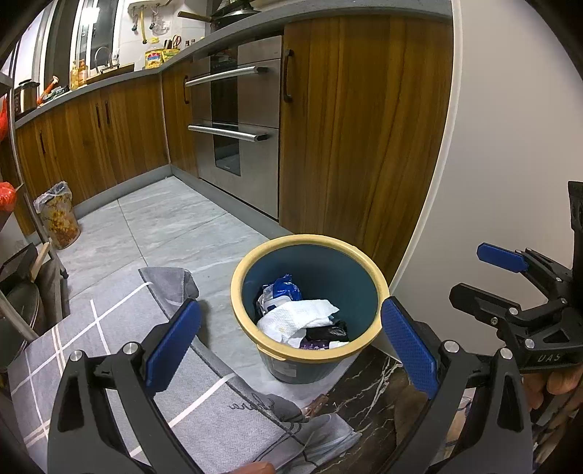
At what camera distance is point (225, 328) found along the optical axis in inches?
21.98

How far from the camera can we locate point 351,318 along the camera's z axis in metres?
0.46

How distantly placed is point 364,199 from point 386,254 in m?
0.15

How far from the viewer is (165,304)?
0.34 m

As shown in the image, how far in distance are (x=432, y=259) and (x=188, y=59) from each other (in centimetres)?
118.6

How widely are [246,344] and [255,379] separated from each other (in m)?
0.10

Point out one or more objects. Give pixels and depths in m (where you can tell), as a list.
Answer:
- grey checked cloth [109, 350]
- blue bin [309, 368]: 0.328 m
- purple bottle [317, 343]: 0.398 m
- blue wrapper [282, 290]: 0.459 m
- white tissue [298, 317]: 0.424 m

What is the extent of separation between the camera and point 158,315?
12.51 inches

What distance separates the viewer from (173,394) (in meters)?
0.22

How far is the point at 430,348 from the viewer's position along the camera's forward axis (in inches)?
2.56

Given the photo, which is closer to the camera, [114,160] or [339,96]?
[339,96]

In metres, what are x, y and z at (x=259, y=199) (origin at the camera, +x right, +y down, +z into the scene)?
(-0.106, -0.142, 0.794)

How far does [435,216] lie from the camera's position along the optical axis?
296 millimetres

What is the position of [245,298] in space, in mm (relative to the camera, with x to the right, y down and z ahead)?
(-75, 101, 369)

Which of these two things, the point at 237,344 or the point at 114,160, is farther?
the point at 114,160

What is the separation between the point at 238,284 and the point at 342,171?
0.35 metres

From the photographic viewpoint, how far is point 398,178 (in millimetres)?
418

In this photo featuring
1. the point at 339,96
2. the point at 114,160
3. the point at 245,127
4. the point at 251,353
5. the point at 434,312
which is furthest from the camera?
the point at 114,160
